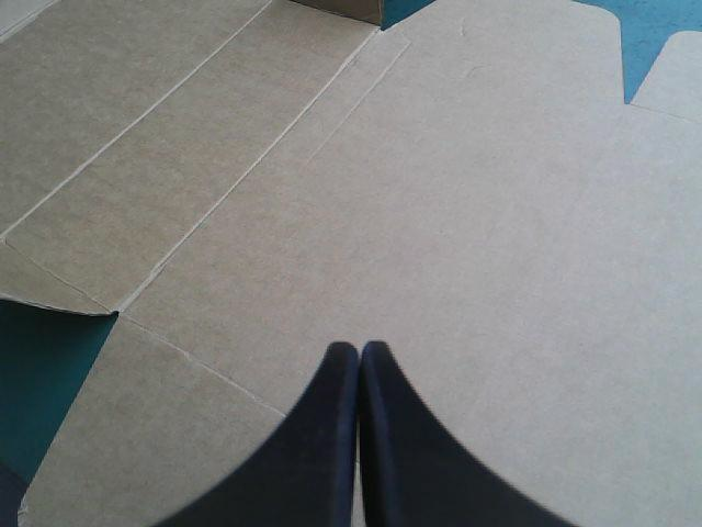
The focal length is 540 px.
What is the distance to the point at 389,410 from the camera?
0.089m

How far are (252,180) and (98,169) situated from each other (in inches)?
4.12

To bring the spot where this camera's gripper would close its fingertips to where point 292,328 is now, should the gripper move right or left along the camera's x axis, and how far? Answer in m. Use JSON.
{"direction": "left", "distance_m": 0.031}

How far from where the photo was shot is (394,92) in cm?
38.1

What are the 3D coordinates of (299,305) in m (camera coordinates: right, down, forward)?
(-0.027, 0.036, 0.290)

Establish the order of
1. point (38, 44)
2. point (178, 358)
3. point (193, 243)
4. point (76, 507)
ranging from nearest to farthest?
point (76, 507) < point (178, 358) < point (193, 243) < point (38, 44)

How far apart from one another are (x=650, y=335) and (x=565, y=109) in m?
0.161

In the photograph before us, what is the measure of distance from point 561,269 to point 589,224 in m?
0.036

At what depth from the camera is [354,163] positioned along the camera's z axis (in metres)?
0.346

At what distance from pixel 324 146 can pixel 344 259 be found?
90mm

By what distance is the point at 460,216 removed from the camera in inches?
12.45

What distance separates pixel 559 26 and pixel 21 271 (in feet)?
1.308

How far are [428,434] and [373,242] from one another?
0.230 m

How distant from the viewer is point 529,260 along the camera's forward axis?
0.296 m

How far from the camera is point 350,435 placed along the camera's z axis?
0.275 ft

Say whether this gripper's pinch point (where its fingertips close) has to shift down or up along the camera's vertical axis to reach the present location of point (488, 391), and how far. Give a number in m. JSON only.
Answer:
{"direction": "down", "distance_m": 0.040}

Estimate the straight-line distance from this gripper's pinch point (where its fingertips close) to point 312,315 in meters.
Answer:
0.165

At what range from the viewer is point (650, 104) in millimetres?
356

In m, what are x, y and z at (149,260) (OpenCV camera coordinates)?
(-0.115, 0.013, 0.313)

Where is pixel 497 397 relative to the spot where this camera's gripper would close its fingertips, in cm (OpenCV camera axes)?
(6.8, 4.3, 13.2)

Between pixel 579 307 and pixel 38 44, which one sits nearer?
pixel 579 307

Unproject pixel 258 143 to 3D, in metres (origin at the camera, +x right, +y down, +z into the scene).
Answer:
(-0.061, -0.063, 0.363)

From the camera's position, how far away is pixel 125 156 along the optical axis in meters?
0.364

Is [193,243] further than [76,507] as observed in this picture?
Yes

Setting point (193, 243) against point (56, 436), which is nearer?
point (56, 436)

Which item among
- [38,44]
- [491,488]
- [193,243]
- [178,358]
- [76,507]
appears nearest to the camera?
[491,488]

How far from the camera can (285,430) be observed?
0.083 meters
